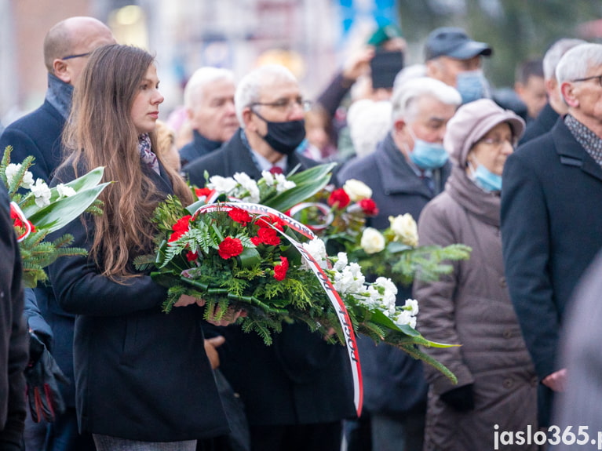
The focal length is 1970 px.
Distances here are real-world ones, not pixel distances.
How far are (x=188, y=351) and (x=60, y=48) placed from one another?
105 inches

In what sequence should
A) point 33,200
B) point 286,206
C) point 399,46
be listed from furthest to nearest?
point 399,46, point 286,206, point 33,200

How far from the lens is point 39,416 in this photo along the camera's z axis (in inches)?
308

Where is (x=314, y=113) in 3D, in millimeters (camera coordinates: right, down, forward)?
(137, -1151, 20189)

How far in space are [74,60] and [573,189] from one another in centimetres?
265

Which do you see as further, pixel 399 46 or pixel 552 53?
pixel 399 46

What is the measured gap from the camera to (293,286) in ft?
26.2

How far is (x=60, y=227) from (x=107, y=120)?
1025 millimetres

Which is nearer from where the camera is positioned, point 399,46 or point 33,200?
point 33,200

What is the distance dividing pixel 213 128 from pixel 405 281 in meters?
3.72

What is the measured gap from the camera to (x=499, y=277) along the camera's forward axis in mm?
10992

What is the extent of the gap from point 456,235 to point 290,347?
149cm

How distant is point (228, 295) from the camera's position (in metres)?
7.83

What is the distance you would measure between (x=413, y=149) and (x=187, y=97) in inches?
82.1

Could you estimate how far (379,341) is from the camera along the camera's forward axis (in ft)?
28.0

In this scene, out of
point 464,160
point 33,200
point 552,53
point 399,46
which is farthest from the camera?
point 399,46

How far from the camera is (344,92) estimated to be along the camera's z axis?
19.3m

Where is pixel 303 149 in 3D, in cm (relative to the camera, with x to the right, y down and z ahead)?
(2, -67, 1730)

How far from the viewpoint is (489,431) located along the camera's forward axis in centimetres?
1062

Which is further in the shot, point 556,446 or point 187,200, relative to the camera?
point 187,200

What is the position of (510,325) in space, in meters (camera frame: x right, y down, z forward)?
(1.15, 0.55, 10.82)

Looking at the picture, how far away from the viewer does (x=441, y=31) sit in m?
16.1

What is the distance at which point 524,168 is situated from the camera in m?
10.1
